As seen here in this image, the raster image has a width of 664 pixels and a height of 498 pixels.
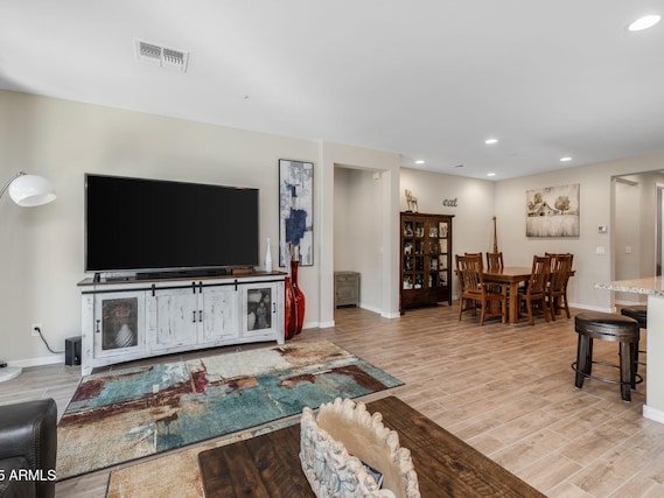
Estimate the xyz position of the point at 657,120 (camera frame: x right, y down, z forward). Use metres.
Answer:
(3.66, -1.44, 3.62)

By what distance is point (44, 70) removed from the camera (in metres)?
2.91

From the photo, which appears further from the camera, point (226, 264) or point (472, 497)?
point (226, 264)

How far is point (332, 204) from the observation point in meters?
4.79

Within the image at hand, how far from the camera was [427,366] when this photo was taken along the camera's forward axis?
323cm

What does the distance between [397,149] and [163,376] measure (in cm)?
415

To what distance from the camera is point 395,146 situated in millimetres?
4875

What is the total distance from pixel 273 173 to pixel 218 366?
2467 millimetres

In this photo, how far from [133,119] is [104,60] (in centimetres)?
110

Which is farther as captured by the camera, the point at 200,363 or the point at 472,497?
the point at 200,363

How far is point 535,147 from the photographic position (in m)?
4.79

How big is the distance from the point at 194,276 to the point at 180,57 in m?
2.05

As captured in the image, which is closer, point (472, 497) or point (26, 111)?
point (472, 497)

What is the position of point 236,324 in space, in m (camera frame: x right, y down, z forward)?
(-1.05, 0.84, 3.76)

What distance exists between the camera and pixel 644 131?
3956 millimetres

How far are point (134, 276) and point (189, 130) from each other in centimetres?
178

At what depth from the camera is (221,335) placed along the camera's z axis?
12.1ft

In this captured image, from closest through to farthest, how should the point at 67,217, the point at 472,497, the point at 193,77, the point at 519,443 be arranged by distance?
the point at 472,497, the point at 519,443, the point at 193,77, the point at 67,217

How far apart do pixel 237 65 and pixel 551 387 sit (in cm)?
372

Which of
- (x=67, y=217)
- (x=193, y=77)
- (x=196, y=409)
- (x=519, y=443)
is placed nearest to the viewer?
(x=519, y=443)

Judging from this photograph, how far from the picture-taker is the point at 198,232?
150 inches

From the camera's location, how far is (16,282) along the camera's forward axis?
3.34 meters

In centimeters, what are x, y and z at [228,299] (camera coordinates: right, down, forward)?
(-113, 55, 372)
